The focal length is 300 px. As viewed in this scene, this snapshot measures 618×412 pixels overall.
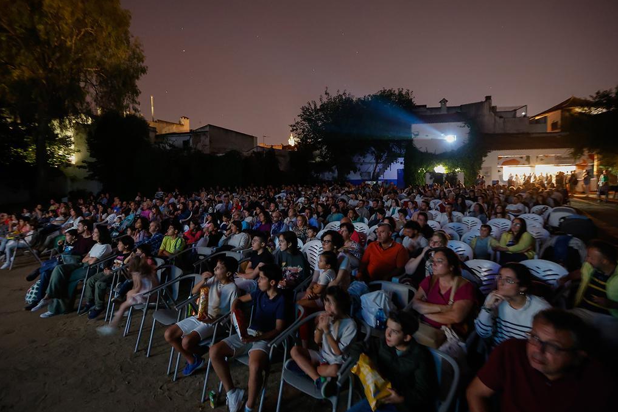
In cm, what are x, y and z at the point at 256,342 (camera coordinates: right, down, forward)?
(-53, 134, 300)

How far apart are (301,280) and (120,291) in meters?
2.89

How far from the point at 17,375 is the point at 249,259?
303 centimetres

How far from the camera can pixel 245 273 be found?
14.6ft

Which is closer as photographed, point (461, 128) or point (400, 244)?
point (400, 244)

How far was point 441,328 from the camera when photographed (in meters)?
2.84

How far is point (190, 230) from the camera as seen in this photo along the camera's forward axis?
7109mm

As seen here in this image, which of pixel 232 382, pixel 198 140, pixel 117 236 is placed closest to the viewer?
pixel 232 382

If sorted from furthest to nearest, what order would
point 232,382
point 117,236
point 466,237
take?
point 117,236 > point 466,237 > point 232,382

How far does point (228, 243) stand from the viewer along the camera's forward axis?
6.44 metres

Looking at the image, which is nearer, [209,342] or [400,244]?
[209,342]

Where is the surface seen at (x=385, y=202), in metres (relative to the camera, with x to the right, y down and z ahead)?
(2.90, -0.18, 11.72)

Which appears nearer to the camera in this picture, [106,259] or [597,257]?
[597,257]

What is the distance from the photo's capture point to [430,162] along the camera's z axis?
2685 cm

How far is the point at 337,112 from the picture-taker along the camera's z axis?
28.7 metres

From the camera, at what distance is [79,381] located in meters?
3.40

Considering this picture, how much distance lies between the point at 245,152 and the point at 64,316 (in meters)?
26.6

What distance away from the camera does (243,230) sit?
6823 millimetres

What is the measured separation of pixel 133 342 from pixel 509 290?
15.0ft

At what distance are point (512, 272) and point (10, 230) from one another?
1154 cm

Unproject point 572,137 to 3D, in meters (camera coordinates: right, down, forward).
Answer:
(16.46, -4.39, 19.43)

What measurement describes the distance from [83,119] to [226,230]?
1661 centimetres

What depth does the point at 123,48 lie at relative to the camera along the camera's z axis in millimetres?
18279
